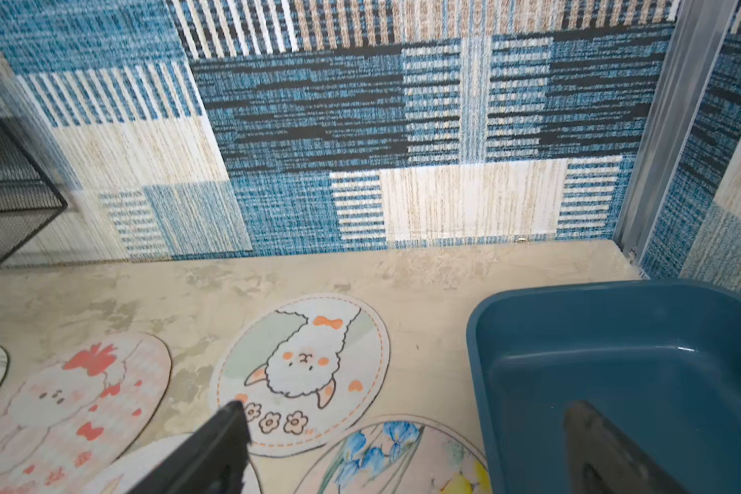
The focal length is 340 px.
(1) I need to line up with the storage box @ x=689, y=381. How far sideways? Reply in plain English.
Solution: 10.0in to the right or so.
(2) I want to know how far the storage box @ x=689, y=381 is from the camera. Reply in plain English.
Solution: The storage box @ x=689, y=381 sits about 12.2in away.
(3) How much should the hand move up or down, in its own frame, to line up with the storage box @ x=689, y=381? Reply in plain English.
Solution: Move the gripper 6.5in down.
